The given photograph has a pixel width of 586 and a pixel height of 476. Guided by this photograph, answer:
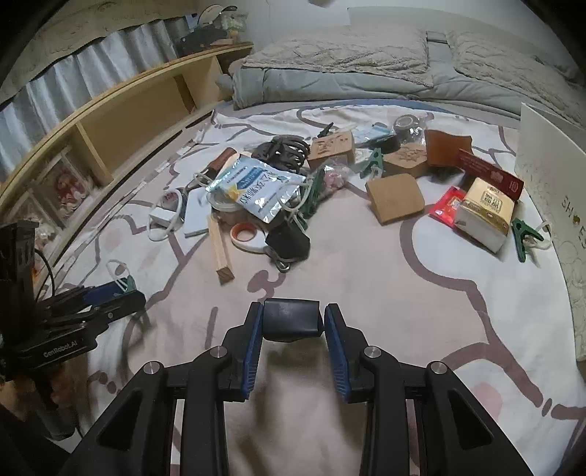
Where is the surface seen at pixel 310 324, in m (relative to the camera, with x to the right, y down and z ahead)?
(0.007, 0.035, 0.106)

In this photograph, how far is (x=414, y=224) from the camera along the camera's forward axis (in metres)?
0.190

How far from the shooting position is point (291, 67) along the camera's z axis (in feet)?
1.954

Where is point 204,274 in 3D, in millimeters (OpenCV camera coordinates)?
(-88, 22, 208)

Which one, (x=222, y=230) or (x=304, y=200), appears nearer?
(x=304, y=200)

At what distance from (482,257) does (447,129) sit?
278mm

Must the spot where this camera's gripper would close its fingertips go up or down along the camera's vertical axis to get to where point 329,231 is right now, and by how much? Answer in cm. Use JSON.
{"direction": "up", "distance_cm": 5.6}

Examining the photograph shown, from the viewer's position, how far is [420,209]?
0.194 m

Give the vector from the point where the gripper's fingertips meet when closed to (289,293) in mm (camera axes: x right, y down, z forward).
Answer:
(-5, -5, 42)

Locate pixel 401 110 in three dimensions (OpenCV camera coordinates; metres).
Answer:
(0.201, -0.265, 0.330)

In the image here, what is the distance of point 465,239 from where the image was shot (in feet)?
0.529

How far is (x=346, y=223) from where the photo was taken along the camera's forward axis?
0.211 m

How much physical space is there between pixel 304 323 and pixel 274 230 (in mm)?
102

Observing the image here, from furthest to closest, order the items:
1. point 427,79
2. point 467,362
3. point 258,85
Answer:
point 258,85 > point 427,79 > point 467,362

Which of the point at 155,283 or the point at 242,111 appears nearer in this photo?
the point at 155,283

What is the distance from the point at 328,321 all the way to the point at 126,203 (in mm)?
469

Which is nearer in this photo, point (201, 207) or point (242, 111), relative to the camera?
point (201, 207)

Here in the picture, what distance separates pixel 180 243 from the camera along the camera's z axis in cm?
25.5

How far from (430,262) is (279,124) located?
417 millimetres

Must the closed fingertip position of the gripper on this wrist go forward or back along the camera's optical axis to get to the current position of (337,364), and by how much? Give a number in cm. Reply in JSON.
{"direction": "back", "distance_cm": 5.1}

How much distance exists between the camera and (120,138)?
641 mm

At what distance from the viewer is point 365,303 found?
0.151 meters

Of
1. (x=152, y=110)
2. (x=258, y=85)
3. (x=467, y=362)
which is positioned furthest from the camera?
(x=152, y=110)

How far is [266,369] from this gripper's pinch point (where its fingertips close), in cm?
4.5

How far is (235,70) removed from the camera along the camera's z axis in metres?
0.658

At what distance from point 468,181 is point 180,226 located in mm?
380

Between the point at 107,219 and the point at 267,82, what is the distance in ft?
2.212
